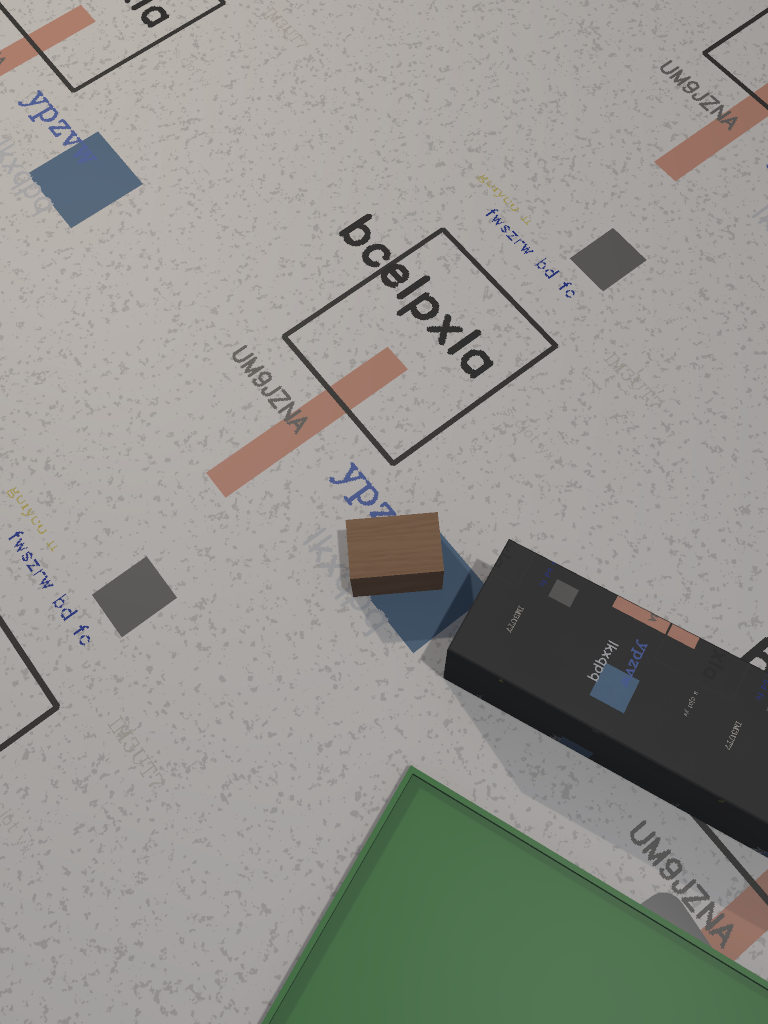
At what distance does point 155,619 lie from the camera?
579 mm

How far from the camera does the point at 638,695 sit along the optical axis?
1.606ft

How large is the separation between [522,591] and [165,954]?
25.4 cm

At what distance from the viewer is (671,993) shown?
0.50m

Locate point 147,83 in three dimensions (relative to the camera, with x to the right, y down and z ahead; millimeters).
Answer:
(-163, -296, 717)

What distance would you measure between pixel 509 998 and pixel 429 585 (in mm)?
211

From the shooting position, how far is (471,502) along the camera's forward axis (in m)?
0.60

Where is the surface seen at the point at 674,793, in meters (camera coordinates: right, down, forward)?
(0.143, 0.139, 0.512)

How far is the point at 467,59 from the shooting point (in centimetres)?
71.8

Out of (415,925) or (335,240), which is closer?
(415,925)

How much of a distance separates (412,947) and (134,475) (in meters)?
0.30

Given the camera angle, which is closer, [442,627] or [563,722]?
[563,722]

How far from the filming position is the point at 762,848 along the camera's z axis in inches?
20.25

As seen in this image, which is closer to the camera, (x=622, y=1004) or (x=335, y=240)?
(x=622, y=1004)

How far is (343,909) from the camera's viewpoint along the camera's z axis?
52.0 centimetres

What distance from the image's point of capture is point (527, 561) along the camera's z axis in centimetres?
51.4

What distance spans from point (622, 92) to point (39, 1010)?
65.5 centimetres
